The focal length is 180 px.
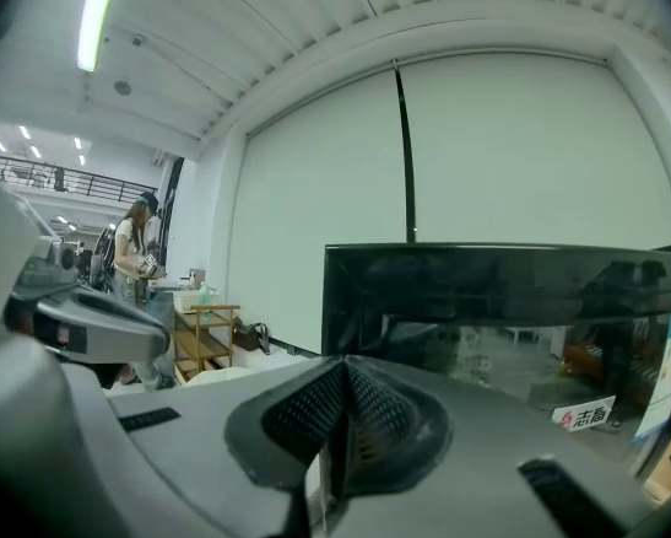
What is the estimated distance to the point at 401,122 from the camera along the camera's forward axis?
877 mm

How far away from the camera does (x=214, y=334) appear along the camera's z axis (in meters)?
1.468

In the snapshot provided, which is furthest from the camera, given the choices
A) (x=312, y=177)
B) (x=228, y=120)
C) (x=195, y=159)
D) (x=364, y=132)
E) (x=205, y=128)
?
(x=195, y=159)

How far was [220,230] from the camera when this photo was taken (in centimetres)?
164.3

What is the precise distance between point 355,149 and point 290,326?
127.9 centimetres

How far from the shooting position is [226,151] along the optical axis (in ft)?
5.077

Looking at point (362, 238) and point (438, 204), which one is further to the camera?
point (362, 238)

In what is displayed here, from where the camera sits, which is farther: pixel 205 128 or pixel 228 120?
pixel 205 128

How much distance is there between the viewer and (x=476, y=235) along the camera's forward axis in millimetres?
715

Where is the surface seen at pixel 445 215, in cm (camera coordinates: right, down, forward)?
(53.8, -25.9, 79.3)

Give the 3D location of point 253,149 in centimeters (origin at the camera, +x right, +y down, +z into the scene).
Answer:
(-85.7, -120.8, 161.3)

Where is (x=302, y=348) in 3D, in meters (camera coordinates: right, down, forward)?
(-0.235, 0.555, 1.249)

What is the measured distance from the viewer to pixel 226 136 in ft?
5.266

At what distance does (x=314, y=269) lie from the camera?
118.4 centimetres

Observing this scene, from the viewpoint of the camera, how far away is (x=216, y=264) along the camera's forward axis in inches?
65.08

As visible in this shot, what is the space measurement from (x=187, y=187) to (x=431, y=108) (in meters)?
3.055

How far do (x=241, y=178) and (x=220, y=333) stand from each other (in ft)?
4.968

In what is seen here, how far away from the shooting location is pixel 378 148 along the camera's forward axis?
0.955 meters

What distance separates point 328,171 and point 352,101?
0.586 meters

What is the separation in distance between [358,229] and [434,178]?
1.620ft

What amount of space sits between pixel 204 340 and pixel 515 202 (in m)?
2.215

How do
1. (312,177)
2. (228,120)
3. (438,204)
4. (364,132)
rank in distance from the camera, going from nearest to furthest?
(438,204), (364,132), (312,177), (228,120)

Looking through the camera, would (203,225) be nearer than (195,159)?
Yes
